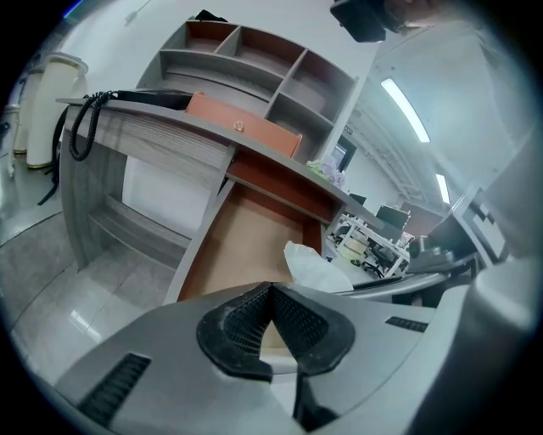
1. Please report how much more distance separates the camera from the spot at (333, 237) than from the spot at (321, 224). (in millimetres) Reply in plain English.
The spot at (333, 237) is farther by 3372 millimeters.
2. Which one is more in the foreground, the spot at (204, 264) or the drawer at (241, 241)? Reply in plain English.
The closer one is the spot at (204, 264).
3. So how far away from us is the spot at (354, 227) in this picture? (in millimetres) Reply in plain English.
Close to 2634 millimeters.
